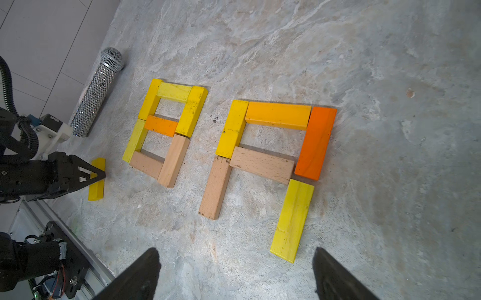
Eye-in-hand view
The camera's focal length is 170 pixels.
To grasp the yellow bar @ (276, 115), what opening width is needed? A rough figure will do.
about 32 millimetres
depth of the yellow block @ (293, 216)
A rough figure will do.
about 211 millimetres
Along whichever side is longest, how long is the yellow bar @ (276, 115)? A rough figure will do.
about 92 millimetres
